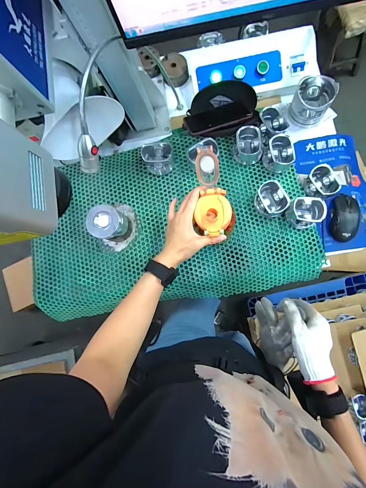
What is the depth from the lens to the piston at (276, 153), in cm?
54.8
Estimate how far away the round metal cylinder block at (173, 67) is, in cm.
62.4
